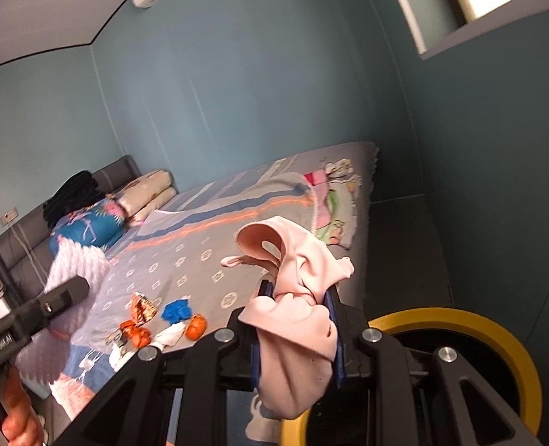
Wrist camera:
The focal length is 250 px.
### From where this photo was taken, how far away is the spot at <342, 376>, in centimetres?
The range from the camera to the spot at <342, 376> is 6.7cm.

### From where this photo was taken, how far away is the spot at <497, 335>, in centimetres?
The range from the camera to the spot at <497, 335> is 17.8cm.

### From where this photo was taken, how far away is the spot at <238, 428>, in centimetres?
The range from the camera to the spot at <238, 428> is 26.7cm.

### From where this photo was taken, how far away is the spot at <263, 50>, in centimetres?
The range from the camera to the spot at <263, 50> is 143.3cm.

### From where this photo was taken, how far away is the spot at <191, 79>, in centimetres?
The range from the camera to the spot at <191, 79> is 172.2cm.

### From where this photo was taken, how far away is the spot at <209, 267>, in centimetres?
The range from the camera to the spot at <209, 267> is 71.8cm.

